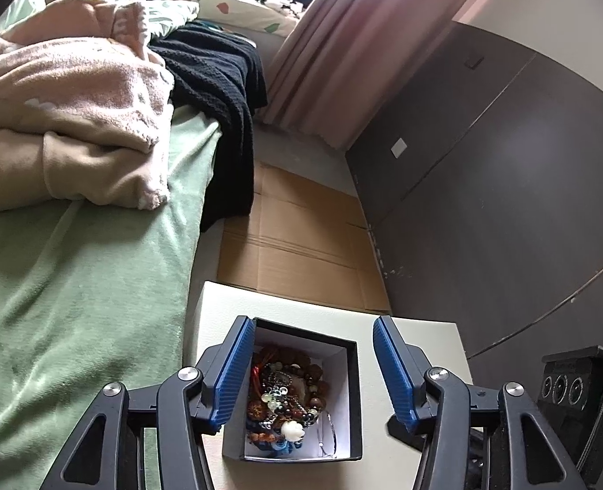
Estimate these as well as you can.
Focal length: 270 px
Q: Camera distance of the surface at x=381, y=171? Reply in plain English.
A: Looks like 133cm.
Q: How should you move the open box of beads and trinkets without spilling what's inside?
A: Grip it gently by its sides and keep it level as you move it.
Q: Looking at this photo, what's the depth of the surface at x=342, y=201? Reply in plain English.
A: About 136cm from the camera.
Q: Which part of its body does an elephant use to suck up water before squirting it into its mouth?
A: Its trunk
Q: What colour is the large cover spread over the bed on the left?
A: The cover on the bed is green.
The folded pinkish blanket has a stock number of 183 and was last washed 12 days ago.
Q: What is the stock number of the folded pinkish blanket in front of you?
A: The folded pinkish blanket's stock number is 183.
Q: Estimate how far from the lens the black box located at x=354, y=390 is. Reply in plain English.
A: Roughly 21cm.
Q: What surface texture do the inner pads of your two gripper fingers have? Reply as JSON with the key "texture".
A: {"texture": "ridged"}
